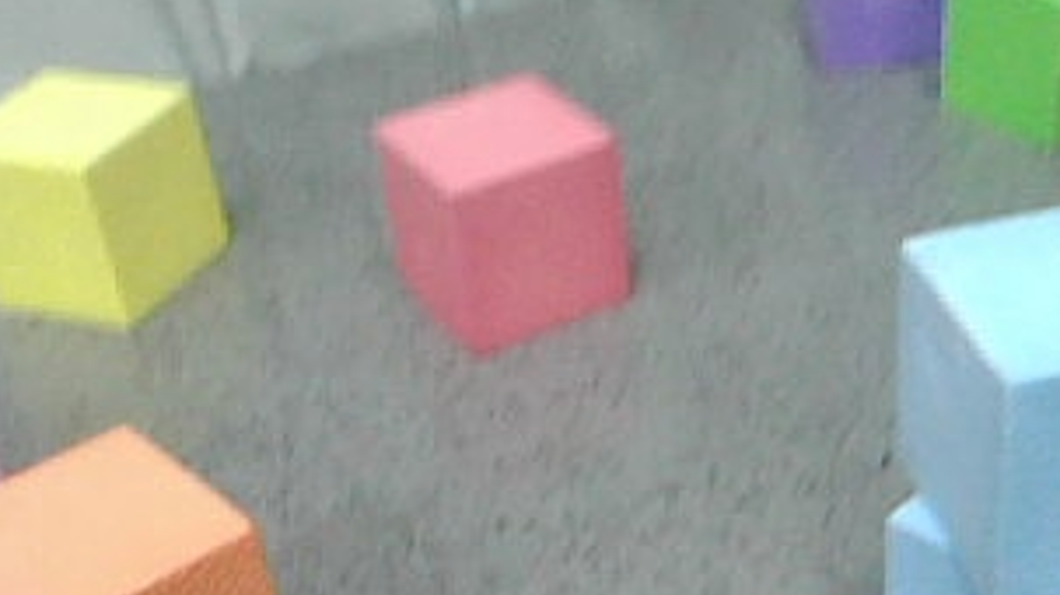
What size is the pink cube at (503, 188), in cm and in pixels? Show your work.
Real size: about 8.4 cm
Edges: (473, 92), (546, 326)
Size in the image = sqrt((546 - 473)^2 + (326 - 92)^2) = 245 px
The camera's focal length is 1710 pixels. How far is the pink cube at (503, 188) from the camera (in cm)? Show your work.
Distance from the camera = focal length * real size / size in the image = 1710 * 8.4 / 245 = 58.6 cm
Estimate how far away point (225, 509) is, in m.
0.41
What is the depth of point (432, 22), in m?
0.80
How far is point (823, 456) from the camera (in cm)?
51.7
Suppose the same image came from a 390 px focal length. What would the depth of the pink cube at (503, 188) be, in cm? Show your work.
Distance from the camera = focal length * real size / size in the image = 390 * 8.4 / 245 = 13.4 cm
